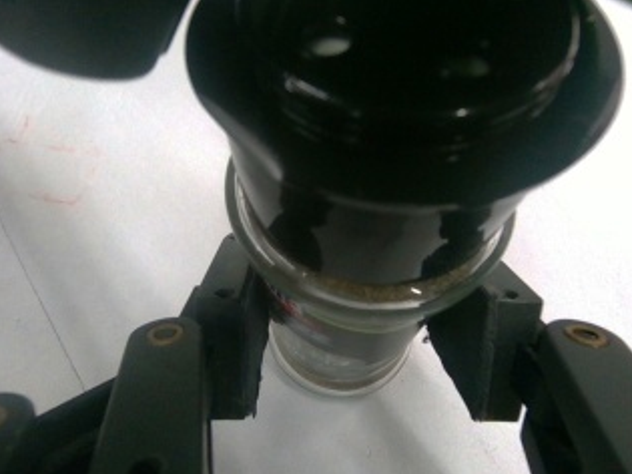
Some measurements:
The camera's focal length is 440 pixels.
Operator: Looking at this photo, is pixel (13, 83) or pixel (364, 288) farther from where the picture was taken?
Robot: Farther: pixel (13, 83)
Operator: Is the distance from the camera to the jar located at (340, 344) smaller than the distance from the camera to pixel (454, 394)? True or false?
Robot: true
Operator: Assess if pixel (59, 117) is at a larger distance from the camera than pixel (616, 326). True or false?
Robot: true
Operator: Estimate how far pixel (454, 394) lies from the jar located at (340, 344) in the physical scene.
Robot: Somewhere around 0.072 m.
